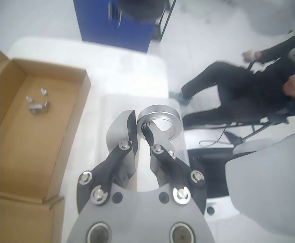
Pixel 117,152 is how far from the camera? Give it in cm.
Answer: 8.5
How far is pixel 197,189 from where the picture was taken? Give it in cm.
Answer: 6.6
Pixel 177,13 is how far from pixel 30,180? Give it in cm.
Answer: 317.3
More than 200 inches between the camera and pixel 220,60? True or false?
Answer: False.
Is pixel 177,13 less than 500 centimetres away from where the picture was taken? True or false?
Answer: True.
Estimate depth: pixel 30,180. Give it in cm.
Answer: 23.7
